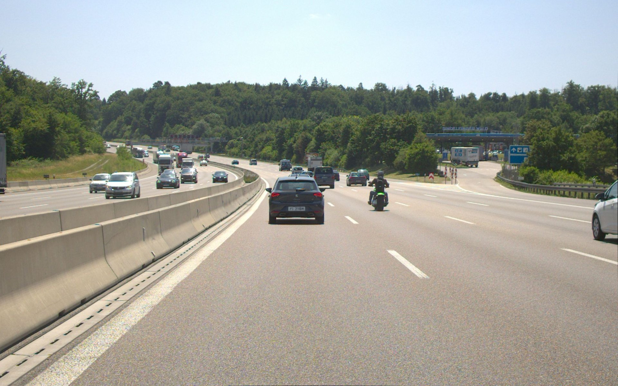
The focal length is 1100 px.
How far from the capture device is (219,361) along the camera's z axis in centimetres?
926

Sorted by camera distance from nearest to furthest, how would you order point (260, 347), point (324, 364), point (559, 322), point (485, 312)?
point (324, 364), point (260, 347), point (559, 322), point (485, 312)

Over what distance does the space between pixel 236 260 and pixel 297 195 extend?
37.5ft

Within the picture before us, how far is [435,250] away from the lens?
23363mm

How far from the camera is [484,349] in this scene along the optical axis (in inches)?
394

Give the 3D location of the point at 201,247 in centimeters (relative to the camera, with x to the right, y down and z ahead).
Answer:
(-233, 128, 2424)

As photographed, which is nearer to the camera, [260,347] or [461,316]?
[260,347]

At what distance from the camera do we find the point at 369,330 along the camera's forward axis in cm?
1127

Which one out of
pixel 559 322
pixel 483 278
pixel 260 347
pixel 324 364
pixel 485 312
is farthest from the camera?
pixel 483 278

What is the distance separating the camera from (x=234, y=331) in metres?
11.1

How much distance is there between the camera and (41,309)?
35.4 feet

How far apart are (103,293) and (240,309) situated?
180 centimetres

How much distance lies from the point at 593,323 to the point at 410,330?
2.09 m

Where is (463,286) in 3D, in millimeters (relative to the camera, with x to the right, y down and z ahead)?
(2240, 1376, 15757)

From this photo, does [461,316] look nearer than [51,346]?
No

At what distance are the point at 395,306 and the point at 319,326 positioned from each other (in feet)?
7.02

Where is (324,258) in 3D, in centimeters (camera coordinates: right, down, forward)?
(33, 131, 2114)

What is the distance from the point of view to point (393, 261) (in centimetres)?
2026

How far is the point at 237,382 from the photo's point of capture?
27.3 ft

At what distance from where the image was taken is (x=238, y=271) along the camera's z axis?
1813cm

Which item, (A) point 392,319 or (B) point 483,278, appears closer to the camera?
(A) point 392,319

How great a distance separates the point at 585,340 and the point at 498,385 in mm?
2508

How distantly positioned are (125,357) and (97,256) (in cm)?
464
